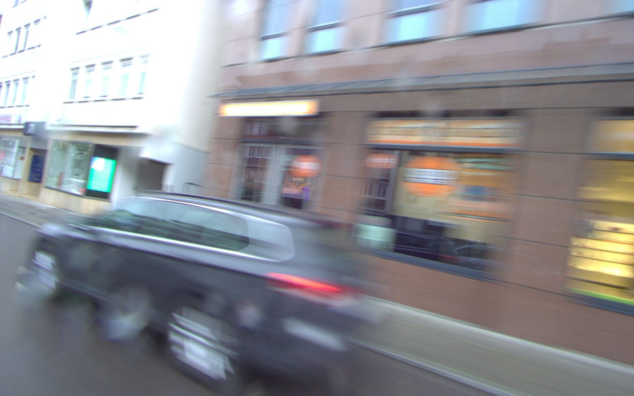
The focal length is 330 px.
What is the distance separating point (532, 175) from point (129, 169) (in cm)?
1342

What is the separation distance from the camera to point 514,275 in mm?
4957

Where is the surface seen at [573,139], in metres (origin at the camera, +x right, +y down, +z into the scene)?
(3.73, -0.95, 4.77)

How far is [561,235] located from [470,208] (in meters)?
1.31

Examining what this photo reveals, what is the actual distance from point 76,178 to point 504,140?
15.4 metres

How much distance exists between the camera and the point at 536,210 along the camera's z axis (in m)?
4.92

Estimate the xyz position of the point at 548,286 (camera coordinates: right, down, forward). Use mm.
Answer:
(3344, 1111, 4738)

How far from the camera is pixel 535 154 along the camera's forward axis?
500 centimetres

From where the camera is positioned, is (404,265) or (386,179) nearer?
(404,265)

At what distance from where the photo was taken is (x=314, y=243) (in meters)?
2.66

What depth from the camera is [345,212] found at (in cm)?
652

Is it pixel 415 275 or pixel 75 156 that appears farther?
pixel 75 156

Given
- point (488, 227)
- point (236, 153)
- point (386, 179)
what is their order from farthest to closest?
1. point (386, 179)
2. point (236, 153)
3. point (488, 227)

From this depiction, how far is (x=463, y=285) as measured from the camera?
544 cm

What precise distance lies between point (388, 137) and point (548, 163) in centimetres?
267

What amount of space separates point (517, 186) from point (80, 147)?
15568 millimetres

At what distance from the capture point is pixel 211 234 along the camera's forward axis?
2.84 metres

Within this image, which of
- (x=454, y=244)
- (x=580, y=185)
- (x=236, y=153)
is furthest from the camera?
(x=236, y=153)

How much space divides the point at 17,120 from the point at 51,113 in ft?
15.1

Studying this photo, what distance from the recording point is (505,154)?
17.4ft

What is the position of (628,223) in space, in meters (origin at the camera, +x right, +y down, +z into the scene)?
(11.13, 0.56, 11.69)

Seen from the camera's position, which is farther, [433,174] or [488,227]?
[488,227]

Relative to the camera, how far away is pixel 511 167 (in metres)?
5.26
